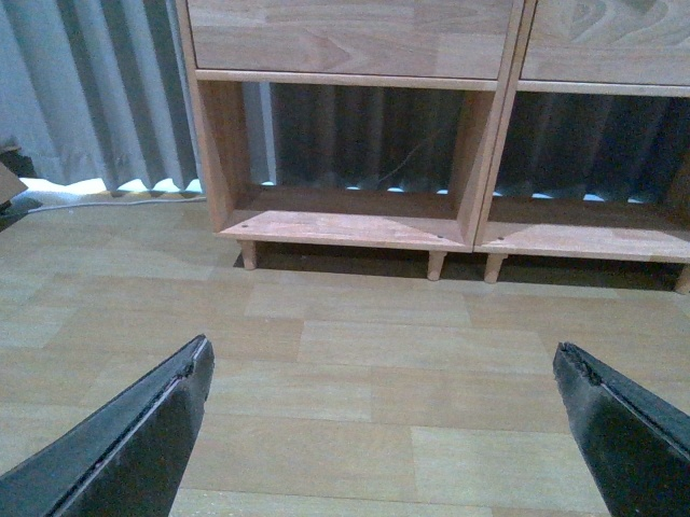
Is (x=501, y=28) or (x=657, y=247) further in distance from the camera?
(x=657, y=247)

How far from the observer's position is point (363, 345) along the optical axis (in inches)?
34.62

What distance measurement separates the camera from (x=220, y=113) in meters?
0.912

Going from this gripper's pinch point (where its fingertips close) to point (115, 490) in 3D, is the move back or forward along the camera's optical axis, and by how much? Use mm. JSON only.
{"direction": "back", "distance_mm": 36}

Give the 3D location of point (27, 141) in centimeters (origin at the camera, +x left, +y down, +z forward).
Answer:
(87.6, -34.0, 117.7)

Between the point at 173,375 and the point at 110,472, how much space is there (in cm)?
2.1

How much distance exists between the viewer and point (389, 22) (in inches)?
28.71

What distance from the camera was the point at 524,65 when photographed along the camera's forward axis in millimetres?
754

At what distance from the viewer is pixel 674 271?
1121 mm

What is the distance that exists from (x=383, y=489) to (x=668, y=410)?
2.070 feet

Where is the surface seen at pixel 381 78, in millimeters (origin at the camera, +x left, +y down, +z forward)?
(-66, -338, 776)

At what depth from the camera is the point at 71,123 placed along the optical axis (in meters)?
1.155

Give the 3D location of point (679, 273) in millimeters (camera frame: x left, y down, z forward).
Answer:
(-832, 21, 1057)

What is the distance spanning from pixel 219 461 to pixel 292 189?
0.725 m

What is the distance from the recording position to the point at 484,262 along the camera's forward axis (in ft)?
3.647

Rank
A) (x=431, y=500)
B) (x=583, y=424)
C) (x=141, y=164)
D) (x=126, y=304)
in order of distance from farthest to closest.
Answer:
(x=141, y=164), (x=126, y=304), (x=431, y=500), (x=583, y=424)

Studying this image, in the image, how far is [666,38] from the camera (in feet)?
2.334

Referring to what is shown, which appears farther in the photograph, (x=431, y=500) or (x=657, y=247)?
(x=657, y=247)

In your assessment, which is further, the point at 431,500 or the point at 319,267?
the point at 319,267

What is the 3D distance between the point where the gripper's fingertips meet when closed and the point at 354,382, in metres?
0.722

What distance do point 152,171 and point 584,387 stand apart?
135.9 centimetres

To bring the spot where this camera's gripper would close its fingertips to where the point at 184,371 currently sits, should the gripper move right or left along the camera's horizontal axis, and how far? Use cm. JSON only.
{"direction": "left", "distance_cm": 4.1}

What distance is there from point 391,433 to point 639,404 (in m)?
0.678

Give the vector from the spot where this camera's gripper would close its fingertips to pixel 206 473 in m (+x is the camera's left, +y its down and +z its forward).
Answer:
(0.217, 0.293, 0.542)

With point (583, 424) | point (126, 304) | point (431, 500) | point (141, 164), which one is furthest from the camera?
point (141, 164)

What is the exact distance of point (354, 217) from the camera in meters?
1.077

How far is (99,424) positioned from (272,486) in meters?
0.639
